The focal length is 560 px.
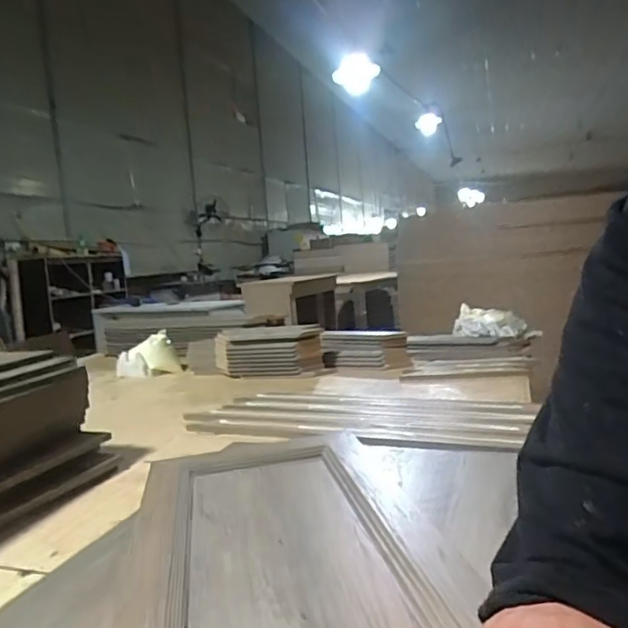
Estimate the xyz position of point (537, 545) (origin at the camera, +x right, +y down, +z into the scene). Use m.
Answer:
(0.119, 0.123, 0.297)

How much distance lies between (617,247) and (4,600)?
1.593ft

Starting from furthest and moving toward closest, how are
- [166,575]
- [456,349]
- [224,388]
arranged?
1. [456,349]
2. [224,388]
3. [166,575]

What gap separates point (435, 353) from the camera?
1.17 meters

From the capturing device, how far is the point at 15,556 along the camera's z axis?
0.48 meters

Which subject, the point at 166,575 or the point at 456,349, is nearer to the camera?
the point at 166,575

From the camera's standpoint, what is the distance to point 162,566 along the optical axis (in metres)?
0.40

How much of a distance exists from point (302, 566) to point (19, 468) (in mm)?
340

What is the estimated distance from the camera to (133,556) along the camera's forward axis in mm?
424

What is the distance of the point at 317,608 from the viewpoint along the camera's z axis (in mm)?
355

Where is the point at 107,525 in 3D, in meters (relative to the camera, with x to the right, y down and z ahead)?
(-0.196, 0.200, 0.530)

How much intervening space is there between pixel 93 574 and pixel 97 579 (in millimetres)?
12

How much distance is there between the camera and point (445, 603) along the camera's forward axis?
347 millimetres

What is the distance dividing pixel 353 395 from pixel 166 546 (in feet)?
1.65

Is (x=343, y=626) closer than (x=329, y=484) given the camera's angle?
Yes

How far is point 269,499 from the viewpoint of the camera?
0.52 meters

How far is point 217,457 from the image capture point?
63.2 cm

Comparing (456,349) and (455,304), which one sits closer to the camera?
(456,349)

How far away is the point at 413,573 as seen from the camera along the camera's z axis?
0.38m

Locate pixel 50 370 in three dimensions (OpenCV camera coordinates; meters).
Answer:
(-0.302, 0.065, 0.639)

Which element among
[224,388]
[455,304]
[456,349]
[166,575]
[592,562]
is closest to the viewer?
[592,562]

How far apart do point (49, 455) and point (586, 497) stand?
535 mm

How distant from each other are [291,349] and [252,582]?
71.8 cm
